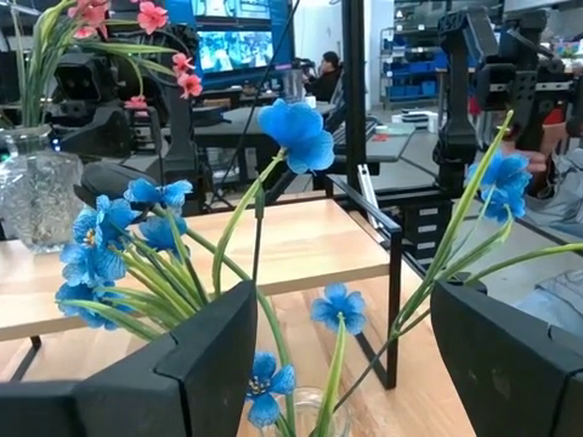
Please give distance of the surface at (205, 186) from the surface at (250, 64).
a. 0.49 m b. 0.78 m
b. 0.78 m
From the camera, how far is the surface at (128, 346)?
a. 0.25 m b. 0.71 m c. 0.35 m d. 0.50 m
d. 0.50 m
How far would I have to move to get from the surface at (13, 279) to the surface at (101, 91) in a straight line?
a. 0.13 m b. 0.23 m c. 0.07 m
b. 0.23 m
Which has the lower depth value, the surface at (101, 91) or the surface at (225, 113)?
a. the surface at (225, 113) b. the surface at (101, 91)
b. the surface at (101, 91)
